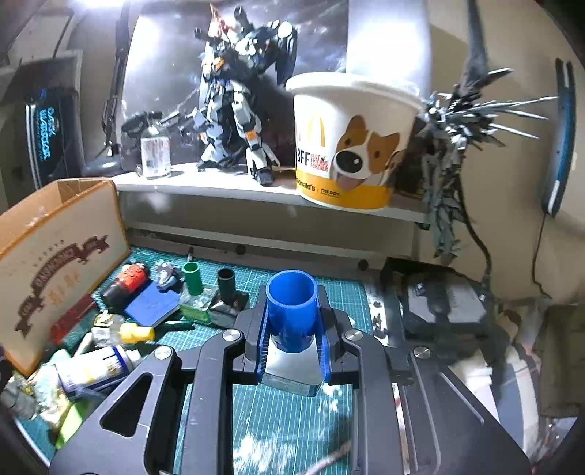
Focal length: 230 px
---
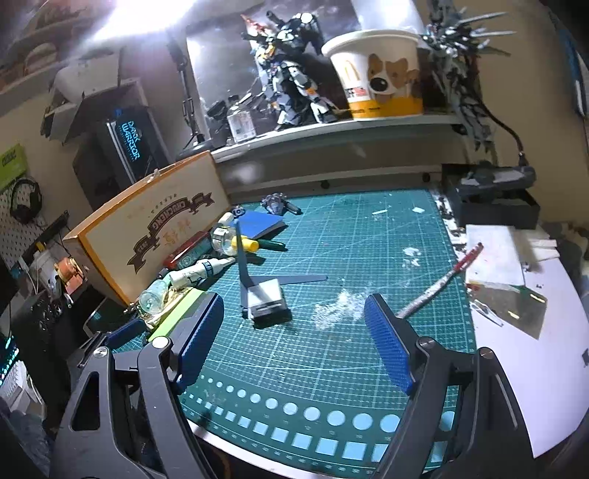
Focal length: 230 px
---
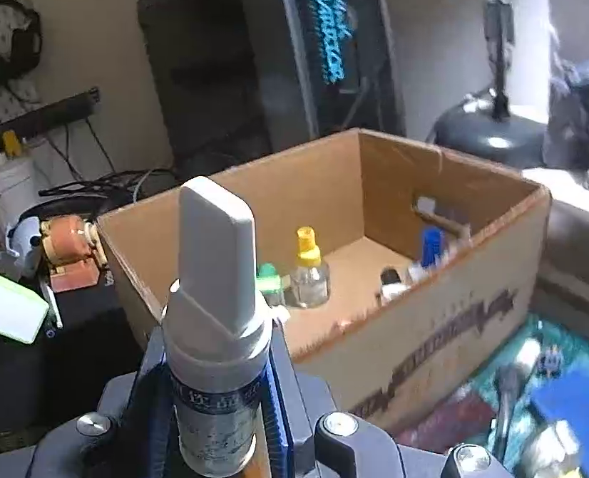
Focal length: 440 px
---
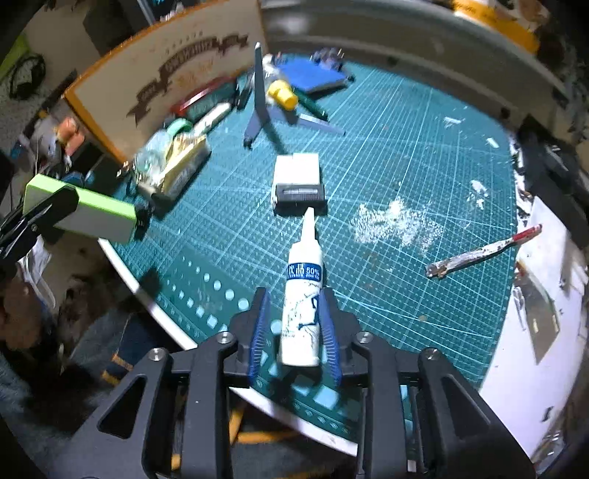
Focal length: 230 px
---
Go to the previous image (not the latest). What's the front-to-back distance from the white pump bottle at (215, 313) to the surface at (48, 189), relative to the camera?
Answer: 0.761 m
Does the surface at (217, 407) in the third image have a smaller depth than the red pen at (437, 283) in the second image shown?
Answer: yep
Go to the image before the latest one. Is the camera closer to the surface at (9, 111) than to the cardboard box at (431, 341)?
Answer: nope
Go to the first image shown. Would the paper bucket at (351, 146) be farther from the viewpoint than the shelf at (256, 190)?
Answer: nope
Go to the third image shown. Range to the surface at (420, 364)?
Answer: 0.298 m
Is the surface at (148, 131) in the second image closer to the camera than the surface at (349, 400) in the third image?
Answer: nope
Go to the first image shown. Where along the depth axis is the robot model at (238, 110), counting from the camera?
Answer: 0.240 m
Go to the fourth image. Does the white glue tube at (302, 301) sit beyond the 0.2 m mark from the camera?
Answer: nope
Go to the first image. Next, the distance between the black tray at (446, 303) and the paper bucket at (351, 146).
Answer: 0.221 m
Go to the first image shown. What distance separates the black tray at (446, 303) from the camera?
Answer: 0.224 m
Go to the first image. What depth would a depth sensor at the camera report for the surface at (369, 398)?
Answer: 0.046 m
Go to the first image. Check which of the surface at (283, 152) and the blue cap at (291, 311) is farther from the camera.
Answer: the surface at (283, 152)
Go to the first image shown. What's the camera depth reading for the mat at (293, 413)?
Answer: 0.175 m
